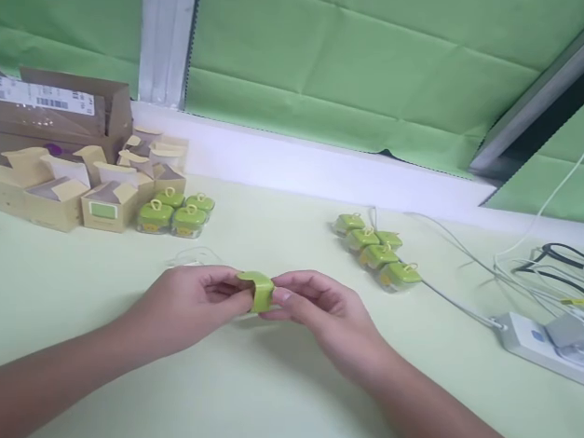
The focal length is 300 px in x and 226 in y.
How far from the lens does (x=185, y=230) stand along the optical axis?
16.88 inches

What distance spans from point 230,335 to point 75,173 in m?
0.325

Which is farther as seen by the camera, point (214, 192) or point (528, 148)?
point (528, 148)

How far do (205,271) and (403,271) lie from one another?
30.7 cm

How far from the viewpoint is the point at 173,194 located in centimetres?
45.4

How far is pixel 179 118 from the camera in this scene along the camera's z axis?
1.969 feet

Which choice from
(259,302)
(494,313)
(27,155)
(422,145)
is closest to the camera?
(259,302)

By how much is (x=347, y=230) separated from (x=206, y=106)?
0.442m

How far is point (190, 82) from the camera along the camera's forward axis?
1.862ft

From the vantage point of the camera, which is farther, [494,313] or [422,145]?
[422,145]

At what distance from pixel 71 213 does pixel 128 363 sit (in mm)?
278

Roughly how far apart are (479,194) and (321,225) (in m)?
0.439

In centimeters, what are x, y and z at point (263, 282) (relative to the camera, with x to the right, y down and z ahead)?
(-2.7, 7.9, 28.2)

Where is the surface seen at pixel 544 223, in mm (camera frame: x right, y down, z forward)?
(637, 11, 805)

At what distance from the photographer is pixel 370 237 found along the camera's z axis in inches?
20.72

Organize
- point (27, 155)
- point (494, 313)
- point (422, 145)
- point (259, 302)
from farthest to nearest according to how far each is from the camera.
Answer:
point (422, 145)
point (494, 313)
point (27, 155)
point (259, 302)

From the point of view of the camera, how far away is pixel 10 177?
0.343 meters

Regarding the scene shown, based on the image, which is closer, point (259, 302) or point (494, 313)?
point (259, 302)

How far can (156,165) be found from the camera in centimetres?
46.7

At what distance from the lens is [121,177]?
0.387 meters

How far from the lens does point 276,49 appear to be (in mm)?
532

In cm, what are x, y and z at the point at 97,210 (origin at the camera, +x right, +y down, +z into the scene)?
(-25.7, -1.5, 37.7)

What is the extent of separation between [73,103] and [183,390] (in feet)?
1.509
